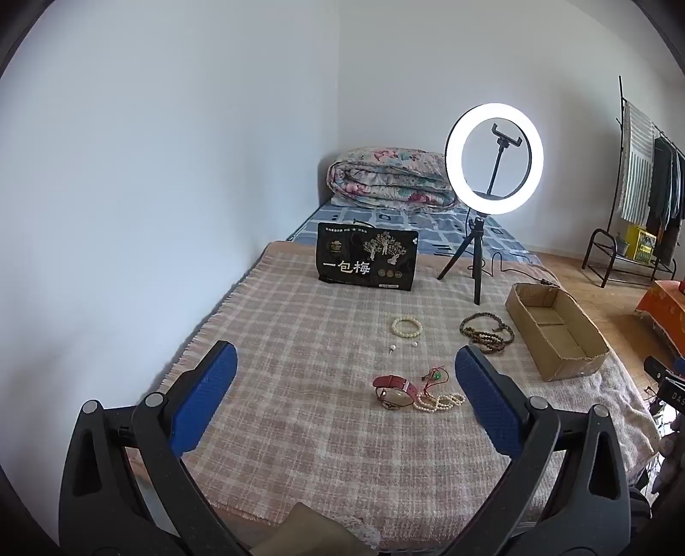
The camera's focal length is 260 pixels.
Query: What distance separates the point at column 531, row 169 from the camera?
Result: 18.1 inches
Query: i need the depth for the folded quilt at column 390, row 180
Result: 51.3 inches
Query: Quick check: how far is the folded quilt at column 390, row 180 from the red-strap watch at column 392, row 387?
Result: 46.4 inches
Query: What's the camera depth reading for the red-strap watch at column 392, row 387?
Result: 12.6 inches
